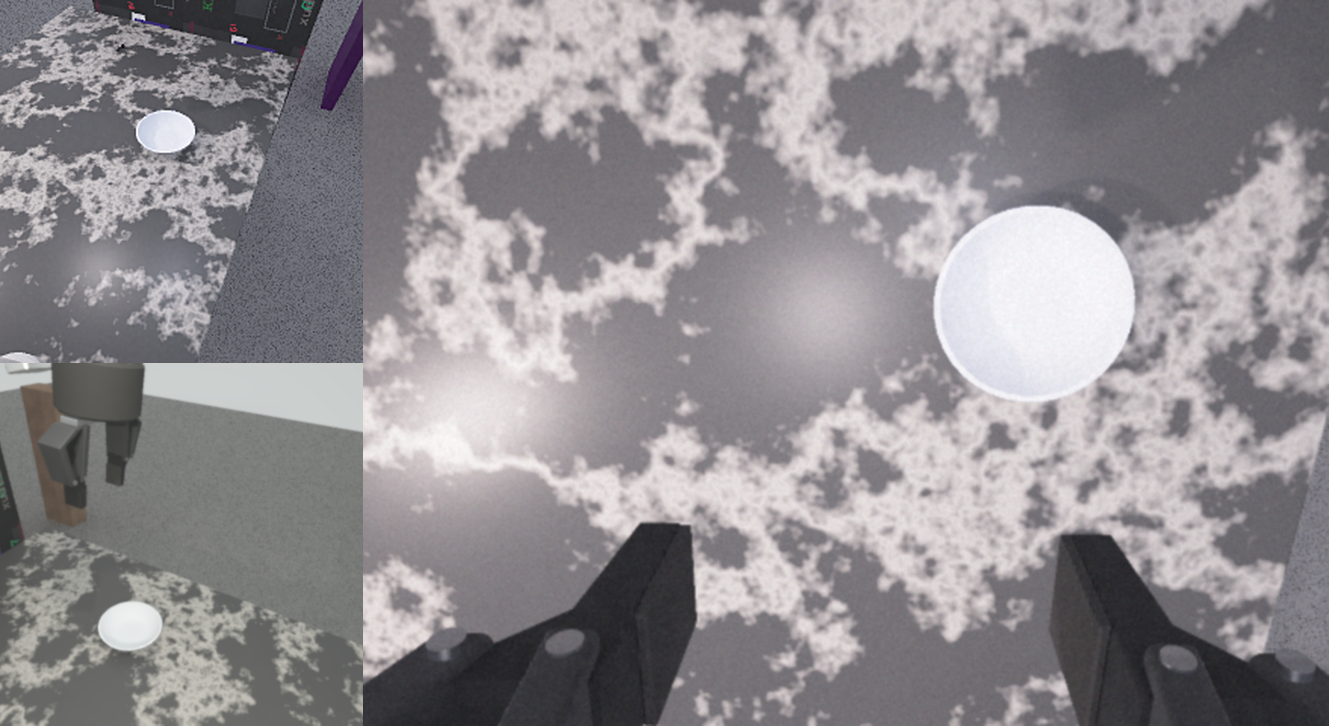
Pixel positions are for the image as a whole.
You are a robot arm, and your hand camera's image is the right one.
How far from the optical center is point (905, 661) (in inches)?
19.14

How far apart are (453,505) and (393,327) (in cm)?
12.6

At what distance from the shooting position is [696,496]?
476mm

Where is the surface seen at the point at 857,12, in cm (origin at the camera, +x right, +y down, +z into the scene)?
(0.7, -19.4, 39.0)

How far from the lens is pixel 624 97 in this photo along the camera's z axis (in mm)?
418

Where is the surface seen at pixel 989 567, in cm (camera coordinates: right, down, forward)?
(9.6, 13.5, 46.1)

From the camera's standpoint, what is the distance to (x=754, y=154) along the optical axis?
41.6 cm

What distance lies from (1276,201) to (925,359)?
0.22 meters

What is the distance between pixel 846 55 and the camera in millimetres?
396

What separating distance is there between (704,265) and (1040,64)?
22.7 cm

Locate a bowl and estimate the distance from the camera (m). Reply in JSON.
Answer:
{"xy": [1033, 303], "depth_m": 0.411}

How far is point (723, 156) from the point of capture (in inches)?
16.50

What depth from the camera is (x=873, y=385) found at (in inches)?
17.36

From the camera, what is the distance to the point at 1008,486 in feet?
1.46
